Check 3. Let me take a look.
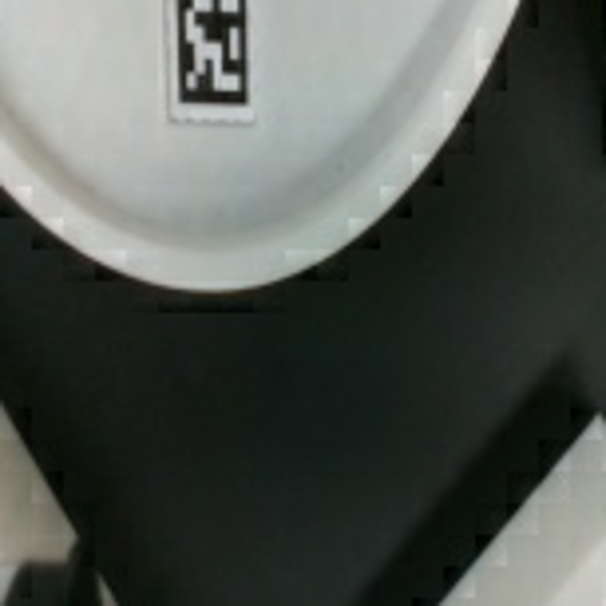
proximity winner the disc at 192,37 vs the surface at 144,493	The disc at 192,37.
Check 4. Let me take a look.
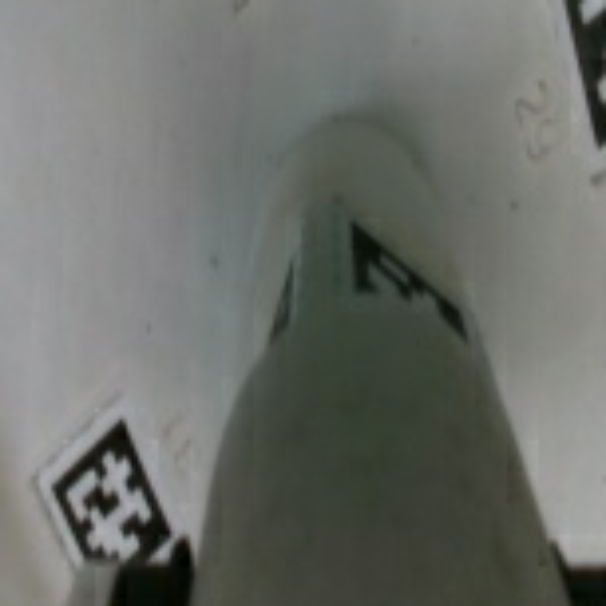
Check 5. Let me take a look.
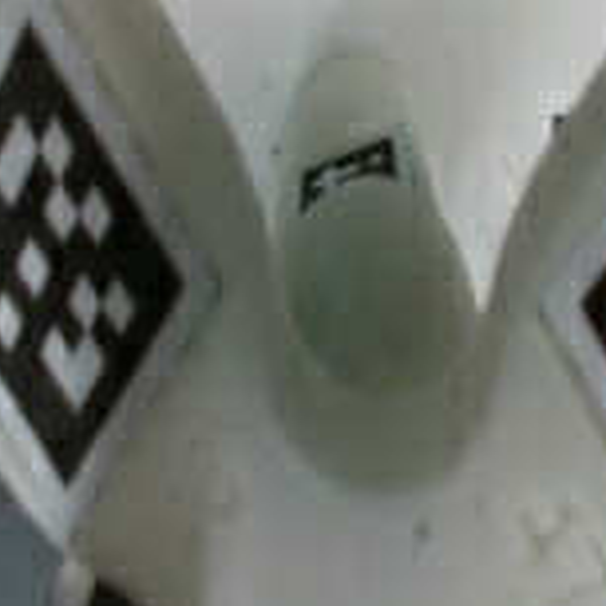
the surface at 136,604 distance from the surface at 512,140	4.8 inches.
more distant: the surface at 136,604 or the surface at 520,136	The surface at 520,136.
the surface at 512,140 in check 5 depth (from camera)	6.4 inches.
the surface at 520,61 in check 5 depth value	6.2 inches.
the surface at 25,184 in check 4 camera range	5.2 inches.
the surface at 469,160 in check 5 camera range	6.4 inches.
